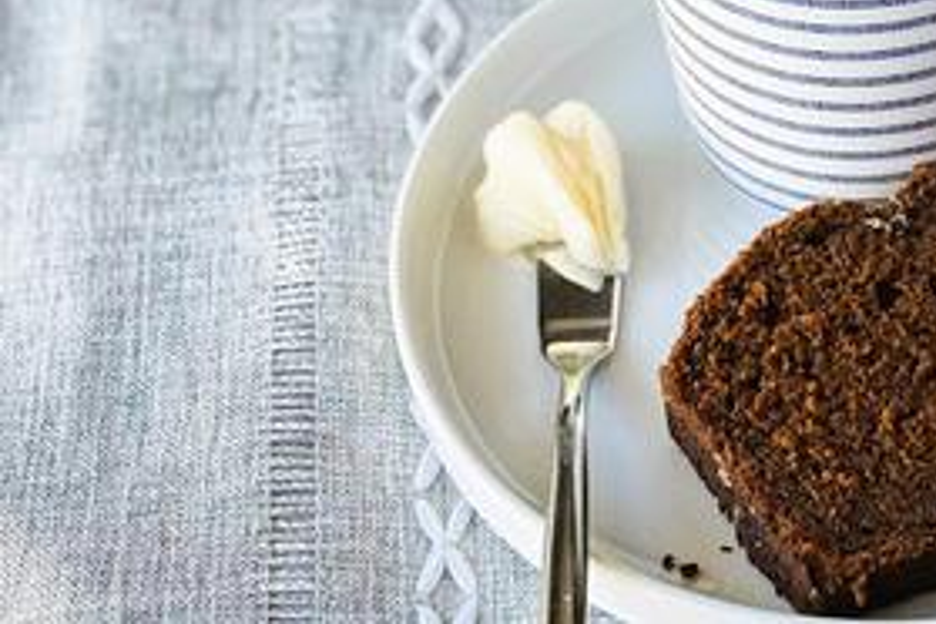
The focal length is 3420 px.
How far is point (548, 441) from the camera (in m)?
0.589
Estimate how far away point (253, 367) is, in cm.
62.8
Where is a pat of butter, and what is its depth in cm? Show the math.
Location: (555, 192)
Endpoints: (521, 112), (592, 290)
Size in pixels = √((592 - 521)² + (290 - 112)²) = 192 px
Actual size ≈ 3.5 cm
Depth = focal length · actual size / size in pixels = 3420 · 3.5 / 192 = 62.3 cm
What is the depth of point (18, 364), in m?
0.633
